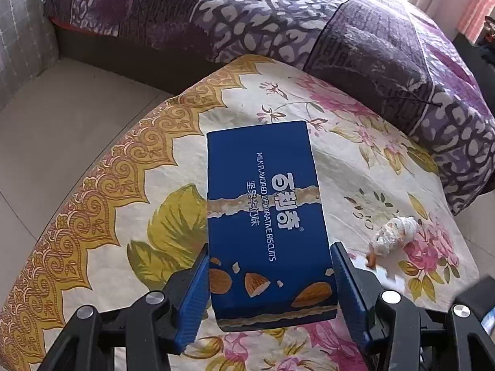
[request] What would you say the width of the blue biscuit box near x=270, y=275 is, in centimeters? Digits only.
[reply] 5.2
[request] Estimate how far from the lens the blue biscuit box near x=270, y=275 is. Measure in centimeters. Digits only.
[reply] 10.2
